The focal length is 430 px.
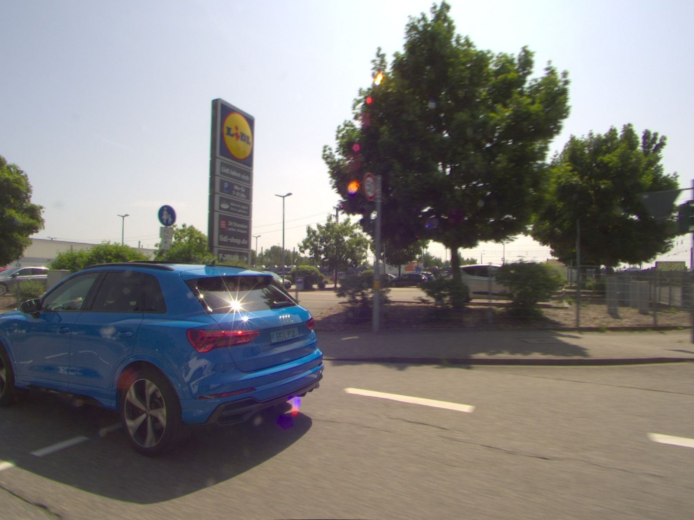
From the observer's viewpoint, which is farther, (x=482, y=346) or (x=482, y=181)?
(x=482, y=181)

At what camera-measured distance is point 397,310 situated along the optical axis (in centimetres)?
1309

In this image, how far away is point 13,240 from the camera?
56.7 feet

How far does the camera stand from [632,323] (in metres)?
11.7

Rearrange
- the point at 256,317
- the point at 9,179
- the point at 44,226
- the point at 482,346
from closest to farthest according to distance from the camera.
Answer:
the point at 256,317 < the point at 482,346 < the point at 9,179 < the point at 44,226

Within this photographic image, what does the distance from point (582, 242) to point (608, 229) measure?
249 cm

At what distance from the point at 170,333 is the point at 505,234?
1081cm

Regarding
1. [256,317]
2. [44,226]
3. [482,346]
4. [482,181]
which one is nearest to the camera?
[256,317]

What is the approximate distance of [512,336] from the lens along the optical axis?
9.28m

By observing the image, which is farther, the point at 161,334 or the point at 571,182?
the point at 571,182

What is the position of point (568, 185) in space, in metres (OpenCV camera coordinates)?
(9.92, -3.20, 19.88)

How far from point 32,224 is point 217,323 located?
19.0 meters

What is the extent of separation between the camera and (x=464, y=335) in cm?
945

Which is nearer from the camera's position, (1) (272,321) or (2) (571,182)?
(1) (272,321)

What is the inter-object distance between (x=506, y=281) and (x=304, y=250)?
2562 centimetres

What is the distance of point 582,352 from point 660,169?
1755 centimetres

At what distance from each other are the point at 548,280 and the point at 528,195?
2.35 metres

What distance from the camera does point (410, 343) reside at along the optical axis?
8397 mm

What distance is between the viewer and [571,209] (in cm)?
1997

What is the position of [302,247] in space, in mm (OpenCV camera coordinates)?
(-3824, -994, 35571)

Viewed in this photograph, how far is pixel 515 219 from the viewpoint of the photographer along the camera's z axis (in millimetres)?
12019

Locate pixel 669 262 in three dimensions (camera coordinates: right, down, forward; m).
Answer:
(53.15, 0.41, 74.05)

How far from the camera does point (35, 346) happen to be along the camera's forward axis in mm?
4227
